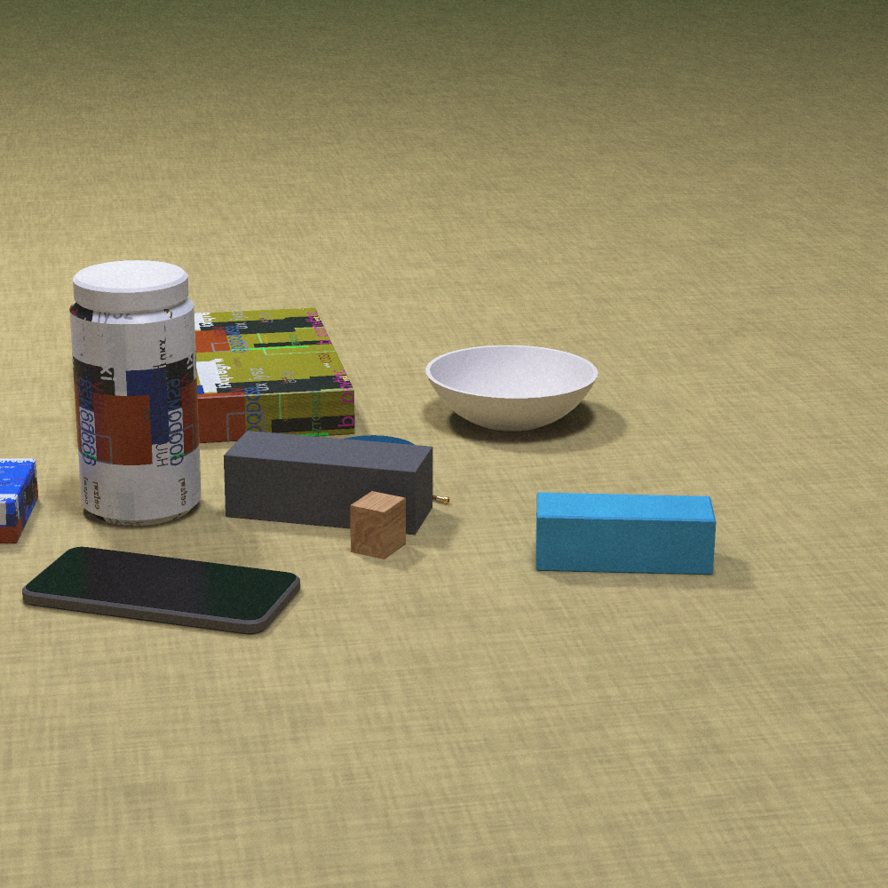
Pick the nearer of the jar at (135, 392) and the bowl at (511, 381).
The jar
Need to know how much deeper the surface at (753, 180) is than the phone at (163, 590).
102 centimetres
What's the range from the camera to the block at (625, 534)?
110 centimetres
